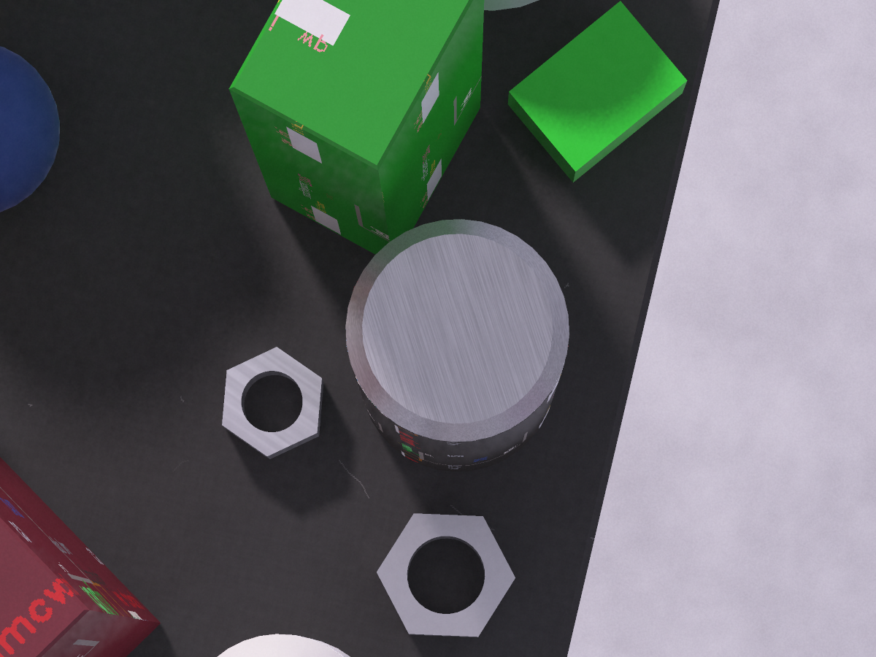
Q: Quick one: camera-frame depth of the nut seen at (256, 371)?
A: around 984 mm
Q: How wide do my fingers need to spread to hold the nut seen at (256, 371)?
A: around 30 mm
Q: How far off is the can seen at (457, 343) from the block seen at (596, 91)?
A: around 142 mm
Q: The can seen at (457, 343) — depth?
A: around 863 mm
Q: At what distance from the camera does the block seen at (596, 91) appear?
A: around 982 mm
